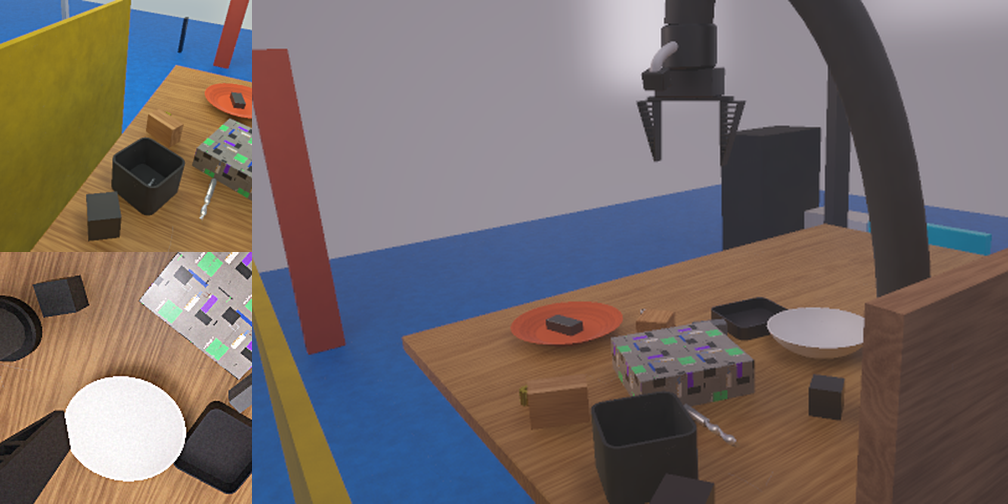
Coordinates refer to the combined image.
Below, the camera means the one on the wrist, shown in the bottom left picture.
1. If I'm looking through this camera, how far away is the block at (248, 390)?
About 42.5 centimeters.
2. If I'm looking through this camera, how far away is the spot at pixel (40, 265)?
About 46.3 centimeters.
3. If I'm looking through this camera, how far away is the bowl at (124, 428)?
About 53.6 centimeters.
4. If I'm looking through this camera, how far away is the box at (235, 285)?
About 35.2 centimeters.
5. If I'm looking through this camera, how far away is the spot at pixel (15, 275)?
About 47.8 centimeters.
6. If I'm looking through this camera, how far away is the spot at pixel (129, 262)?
About 42.9 centimeters.
